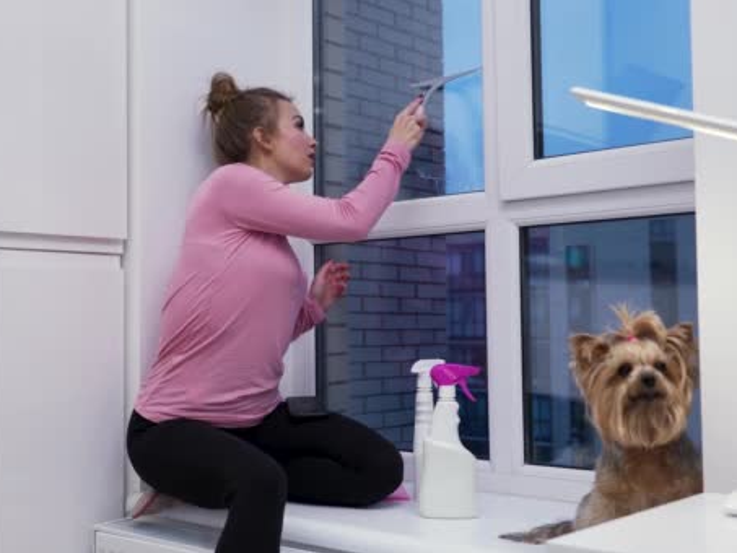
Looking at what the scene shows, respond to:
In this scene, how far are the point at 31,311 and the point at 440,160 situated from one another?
0.89m

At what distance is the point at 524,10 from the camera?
1.87 m

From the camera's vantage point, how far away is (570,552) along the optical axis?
3.27 feet

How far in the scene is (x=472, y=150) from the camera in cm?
200

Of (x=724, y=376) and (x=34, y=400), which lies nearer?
(x=724, y=376)

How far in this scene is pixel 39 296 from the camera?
1.76m

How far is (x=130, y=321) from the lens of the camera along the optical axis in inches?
75.5

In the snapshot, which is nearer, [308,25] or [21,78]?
[21,78]

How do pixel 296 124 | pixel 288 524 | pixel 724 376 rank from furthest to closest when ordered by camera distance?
pixel 296 124, pixel 288 524, pixel 724 376

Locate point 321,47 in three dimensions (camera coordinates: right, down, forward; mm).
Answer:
(-112, -542, 2256)

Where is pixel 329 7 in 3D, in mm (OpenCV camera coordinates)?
(-93, -637, 2250)

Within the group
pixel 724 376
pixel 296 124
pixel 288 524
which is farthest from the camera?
pixel 296 124

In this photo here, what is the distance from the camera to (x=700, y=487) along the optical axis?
138cm

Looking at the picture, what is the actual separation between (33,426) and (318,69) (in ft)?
3.45

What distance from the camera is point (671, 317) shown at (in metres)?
1.68

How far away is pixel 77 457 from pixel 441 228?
0.87 m

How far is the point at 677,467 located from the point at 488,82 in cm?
88

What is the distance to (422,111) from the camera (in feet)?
6.44

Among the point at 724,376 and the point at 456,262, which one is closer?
the point at 724,376

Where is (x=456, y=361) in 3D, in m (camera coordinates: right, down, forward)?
(0.18, 0.18, 2.01)

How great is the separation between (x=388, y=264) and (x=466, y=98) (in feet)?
1.33

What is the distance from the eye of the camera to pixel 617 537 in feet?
3.39

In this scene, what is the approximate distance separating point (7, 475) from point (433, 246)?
0.97 metres
